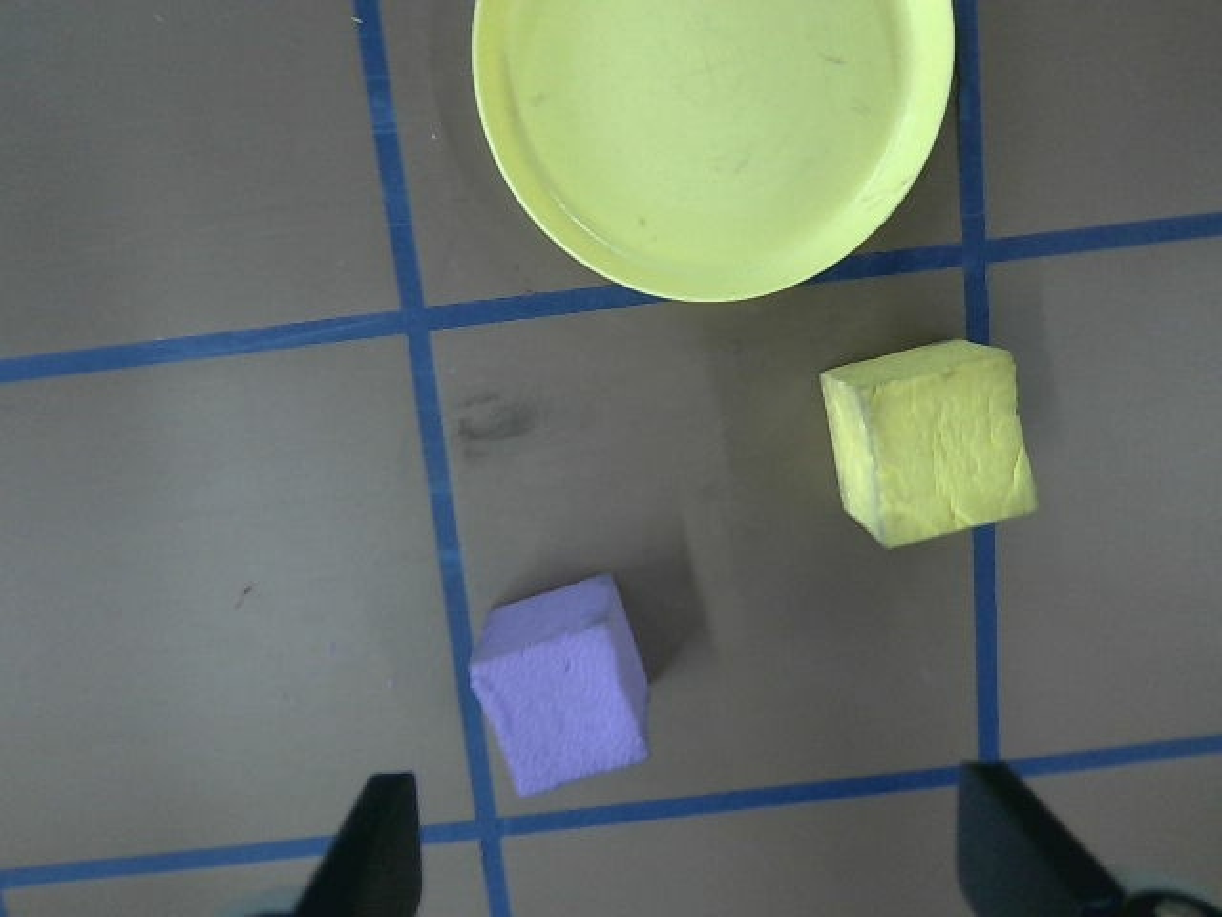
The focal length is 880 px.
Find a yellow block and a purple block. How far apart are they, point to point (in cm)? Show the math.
Yellow block: at (928, 440), depth ≈ 32.3 cm
Purple block: at (558, 684), depth ≈ 33.7 cm
Difference across the image ≈ 16.5 cm
Depth difference = 33.7 - 32.3 = 1.4 cm
Distance = √(difference across the image² + depth difference²) = √(16.5² + 1.4²) = 16.6 cm
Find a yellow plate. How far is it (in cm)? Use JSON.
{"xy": [715, 113], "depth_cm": 35.5}
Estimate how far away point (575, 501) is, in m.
0.387
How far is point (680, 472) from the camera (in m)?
0.385
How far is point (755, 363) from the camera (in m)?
0.377
